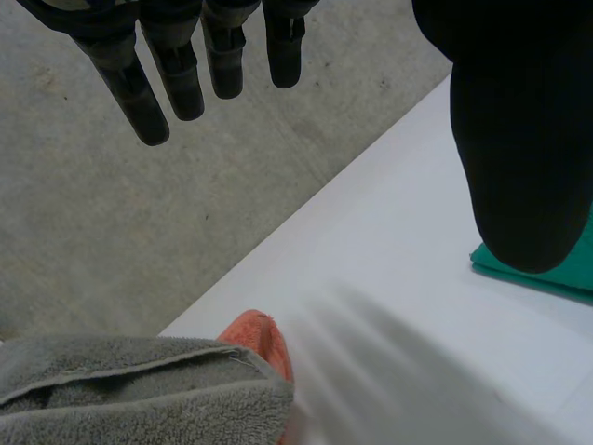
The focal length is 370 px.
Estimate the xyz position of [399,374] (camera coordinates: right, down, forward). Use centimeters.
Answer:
(6.6, 9.8, 23.2)

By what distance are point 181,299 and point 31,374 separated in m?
0.420

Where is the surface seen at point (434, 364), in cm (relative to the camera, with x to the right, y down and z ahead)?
(8.5, 8.7, 22.2)

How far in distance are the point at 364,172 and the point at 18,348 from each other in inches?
19.26

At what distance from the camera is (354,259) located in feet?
1.267

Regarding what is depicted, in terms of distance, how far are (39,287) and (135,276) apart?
14.1cm

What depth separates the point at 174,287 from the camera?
2.088 feet

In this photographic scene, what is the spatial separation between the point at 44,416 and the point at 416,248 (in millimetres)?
291

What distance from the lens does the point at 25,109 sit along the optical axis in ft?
1.759

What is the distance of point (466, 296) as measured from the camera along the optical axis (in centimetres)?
24.7

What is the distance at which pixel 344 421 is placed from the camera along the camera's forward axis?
0.231 meters

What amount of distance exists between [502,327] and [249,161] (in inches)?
20.07

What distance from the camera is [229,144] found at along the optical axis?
0.633 metres

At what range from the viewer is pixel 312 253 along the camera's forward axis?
1.551ft

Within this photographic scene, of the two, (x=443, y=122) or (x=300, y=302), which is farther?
(x=443, y=122)

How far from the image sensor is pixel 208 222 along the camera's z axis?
25.17 inches

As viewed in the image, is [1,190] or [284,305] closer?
[284,305]

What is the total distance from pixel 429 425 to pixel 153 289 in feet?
1.762

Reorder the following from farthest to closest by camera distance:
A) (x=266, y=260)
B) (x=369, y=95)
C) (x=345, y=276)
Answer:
(x=369, y=95) → (x=266, y=260) → (x=345, y=276)

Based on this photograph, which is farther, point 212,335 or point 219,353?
point 212,335

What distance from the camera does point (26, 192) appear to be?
55.0 centimetres

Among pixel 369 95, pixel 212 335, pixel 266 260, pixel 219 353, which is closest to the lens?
pixel 219 353

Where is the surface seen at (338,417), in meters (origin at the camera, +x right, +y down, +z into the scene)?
(0.027, 0.128, 0.237)
